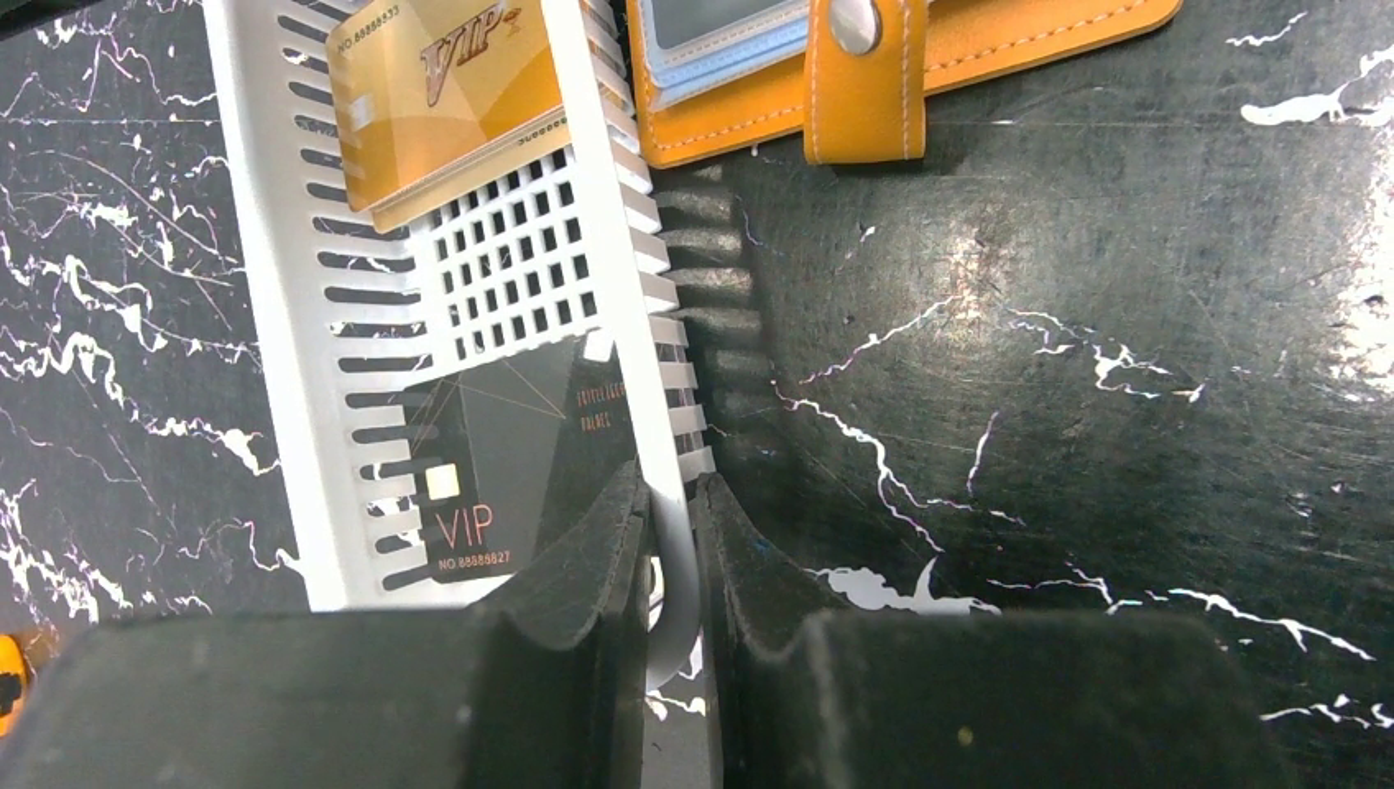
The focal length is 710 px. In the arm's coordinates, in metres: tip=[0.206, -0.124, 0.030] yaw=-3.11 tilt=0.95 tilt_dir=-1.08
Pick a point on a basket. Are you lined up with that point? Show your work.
Basket: at (375, 324)
Spot straight below the gripper: (717, 473)
Offset right in the picture ≈ -0.103 m
Offset up in the picture ≈ 0.036 m
Picture right, in the arm's axes = (cos(yaw), sin(yaw)) = (cos(-3.11), sin(-3.11)) = (-1.000, -0.032)
Picture up, in the arm's axes = (-sin(yaw), cos(yaw)) = (0.032, -1.000)
Move = offset right × picture right + offset up × picture up = -0.103 × (-1.000, -0.032) + 0.036 × (0.032, -1.000) = (0.104, -0.033) m
Goal = tip + move = (0.206, -0.124) + (0.104, -0.033) = (0.310, -0.157) m
Distance to move = √(0.104² + (-0.033)²) = 0.109 m
Lined up (within 0.02 m)? 0.109 ≥ 0.02, so no
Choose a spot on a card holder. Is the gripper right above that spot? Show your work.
Card holder: at (990, 36)
Spot straight below the gripper: (717, 473)
Offset right in the picture ≈ 0.059 m
Offset up in the picture ≈ 0.083 m
Picture right, in the arm's axes = (cos(yaw), sin(yaw)) = (cos(-3.11), sin(-3.11)) = (-1.000, -0.032)
Picture up, in the arm's axes = (-sin(yaw), cos(yaw)) = (0.032, -1.000)
Move = offset right × picture right + offset up × picture up = 0.059 × (-1.000, -0.032) + 0.083 × (0.032, -1.000) = (-0.056, -0.085) m
Goal = tip + move = (0.206, -0.124) + (-0.056, -0.085) = (0.150, -0.209) m
Distance to move = √((-0.056)² + (-0.085)²) = 0.102 m
Lined up (within 0.02 m)? 0.102 ≥ 0.02, so no
